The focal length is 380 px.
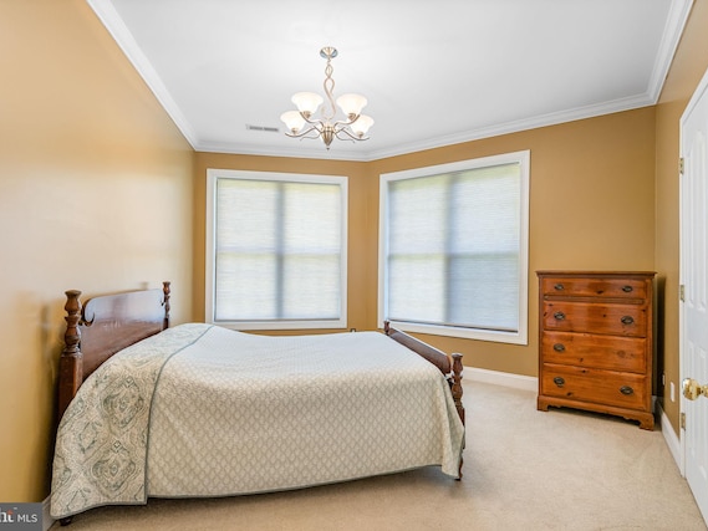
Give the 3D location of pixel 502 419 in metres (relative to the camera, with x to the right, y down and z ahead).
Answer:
(1.19, 1.23, 3.06)

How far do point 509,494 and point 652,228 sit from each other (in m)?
2.54

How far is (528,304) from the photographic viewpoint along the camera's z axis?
3790 mm

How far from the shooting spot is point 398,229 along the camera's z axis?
4.68 m

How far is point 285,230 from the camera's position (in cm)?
469

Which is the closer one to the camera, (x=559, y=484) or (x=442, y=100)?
(x=559, y=484)

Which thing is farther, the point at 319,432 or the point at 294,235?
the point at 294,235

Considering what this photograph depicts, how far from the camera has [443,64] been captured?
9.06ft

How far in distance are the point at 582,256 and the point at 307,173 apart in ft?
10.2

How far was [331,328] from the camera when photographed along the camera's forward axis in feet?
15.6

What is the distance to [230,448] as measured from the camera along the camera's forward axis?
75.4 inches

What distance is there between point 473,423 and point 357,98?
253cm

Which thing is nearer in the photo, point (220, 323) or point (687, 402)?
point (687, 402)

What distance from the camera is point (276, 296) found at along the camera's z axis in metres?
4.67

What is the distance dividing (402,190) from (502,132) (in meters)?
1.26

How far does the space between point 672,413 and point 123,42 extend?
4319 millimetres

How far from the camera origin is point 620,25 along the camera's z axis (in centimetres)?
233

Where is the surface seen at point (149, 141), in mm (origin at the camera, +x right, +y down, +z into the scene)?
(-1575, -963, 2958)

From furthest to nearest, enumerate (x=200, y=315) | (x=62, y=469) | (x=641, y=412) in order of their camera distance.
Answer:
1. (x=200, y=315)
2. (x=641, y=412)
3. (x=62, y=469)

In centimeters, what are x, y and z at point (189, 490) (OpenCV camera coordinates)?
(-81, 111, 188)

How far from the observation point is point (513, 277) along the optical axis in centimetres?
393

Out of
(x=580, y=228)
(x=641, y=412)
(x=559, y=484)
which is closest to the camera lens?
(x=559, y=484)

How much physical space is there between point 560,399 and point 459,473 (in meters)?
1.55
